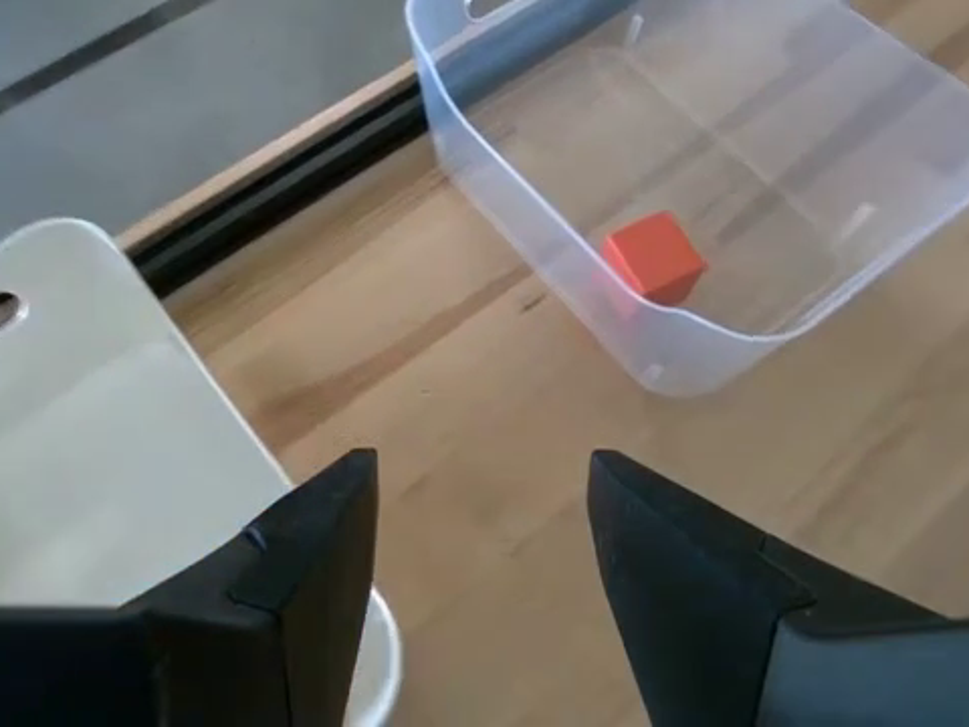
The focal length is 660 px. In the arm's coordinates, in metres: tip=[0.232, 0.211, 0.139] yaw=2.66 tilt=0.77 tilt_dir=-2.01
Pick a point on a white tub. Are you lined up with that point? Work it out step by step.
White tub: pixel (7, 465)
Spot straight below the gripper: (481, 584)
Gap right in the image ≈ -0.195 m
Gap up in the image ≈ 0.048 m
Image right, in the arm's axes = (cos(yaw), sin(yaw)) = (cos(2.66), sin(2.66)) = (-0.886, 0.463)
Image up, in the arm's axes = (-sin(yaw), cos(yaw)) = (-0.463, -0.886)
Move = gap right × image right + gap up × image up = -0.195 × (-0.886, 0.463) + 0.048 × (-0.463, -0.886) = (0.151, -0.133) m
Goal = tip + move = (0.232, 0.211) + (0.151, -0.133) = (0.383, 0.078) m
Distance to move = √(0.151² + (-0.133)²) = 0.201 m
Lined up (within 0.02 m)? 0.201 ≥ 0.02, so no
